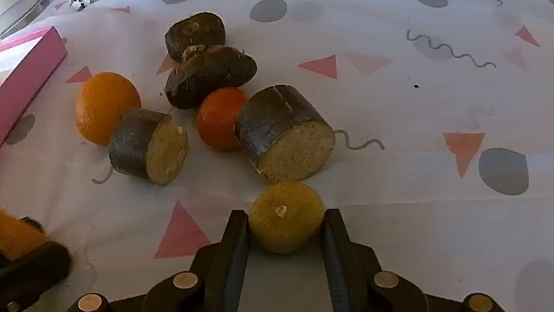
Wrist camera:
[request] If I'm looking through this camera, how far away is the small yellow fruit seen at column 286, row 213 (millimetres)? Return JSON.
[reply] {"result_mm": 107}
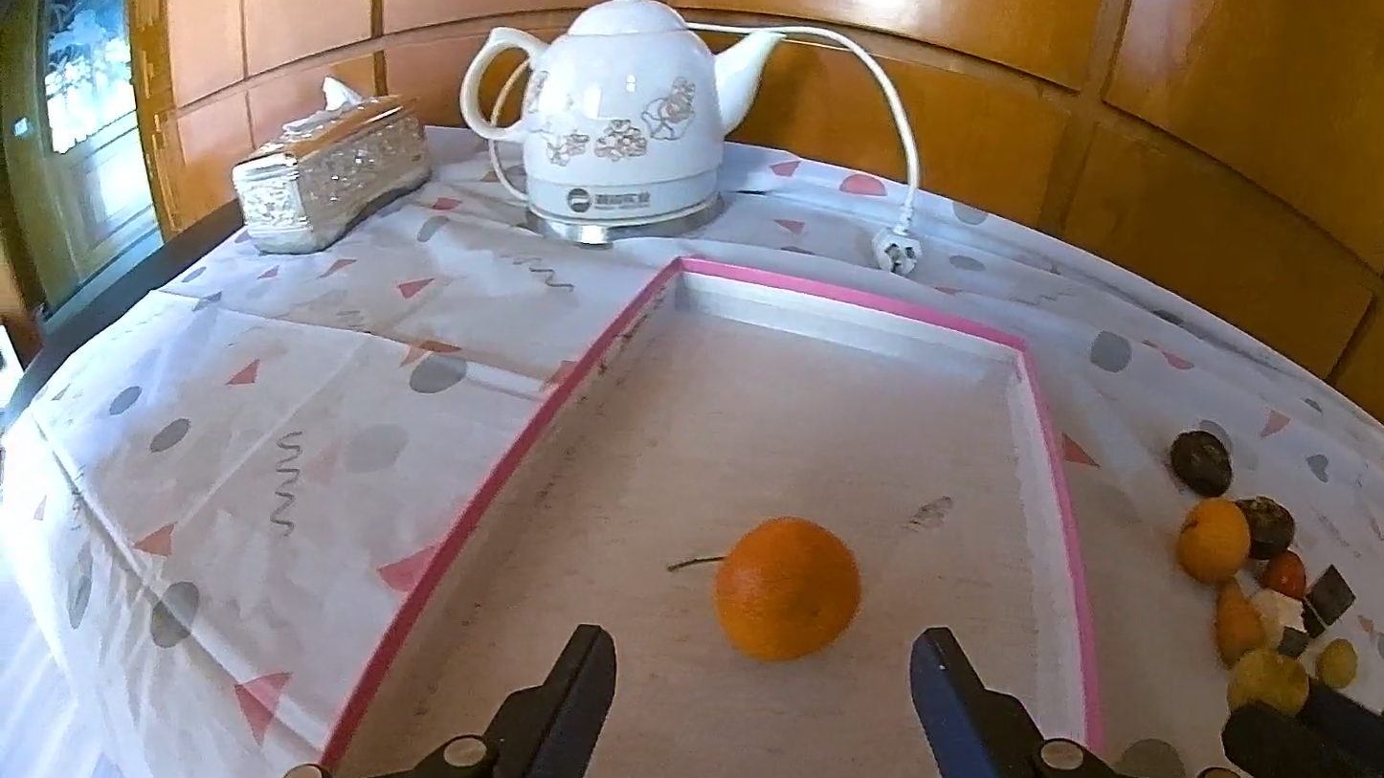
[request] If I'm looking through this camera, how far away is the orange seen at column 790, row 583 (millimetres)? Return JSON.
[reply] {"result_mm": 149}
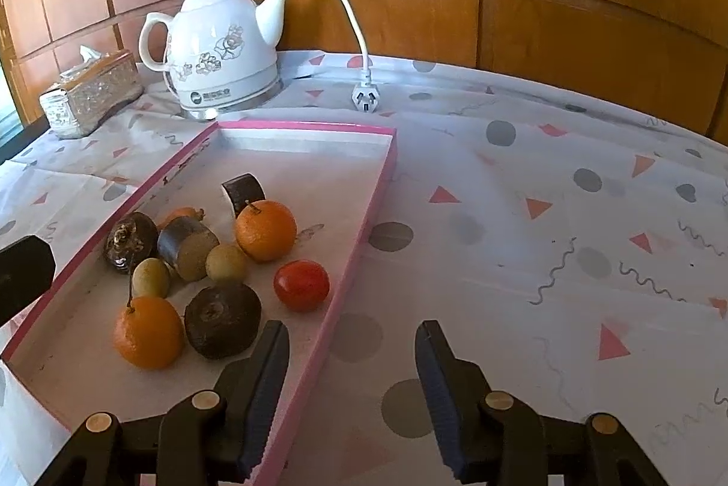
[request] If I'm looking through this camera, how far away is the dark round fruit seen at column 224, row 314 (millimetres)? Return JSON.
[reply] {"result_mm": 176}
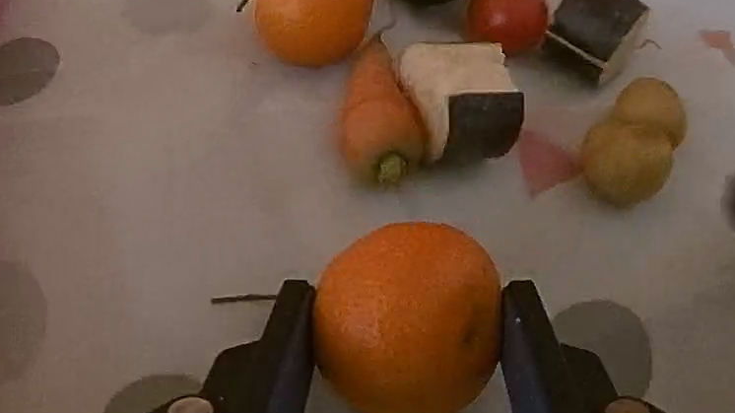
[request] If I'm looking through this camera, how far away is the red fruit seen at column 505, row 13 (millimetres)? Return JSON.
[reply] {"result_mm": 200}
